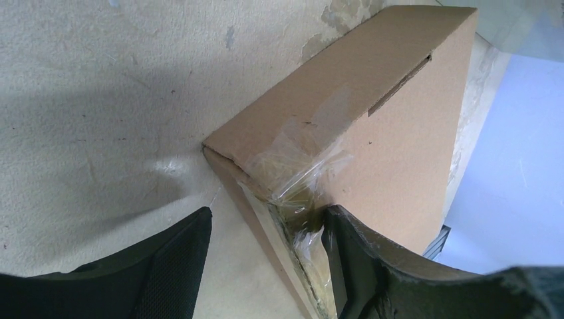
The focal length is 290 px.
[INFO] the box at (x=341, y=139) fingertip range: 5 centimeters
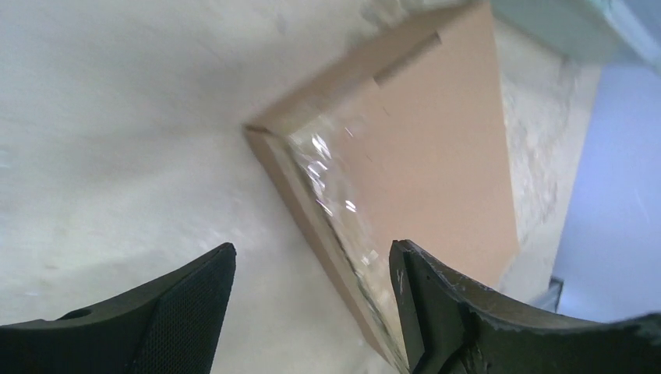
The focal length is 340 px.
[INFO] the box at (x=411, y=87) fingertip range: 12 centimeters
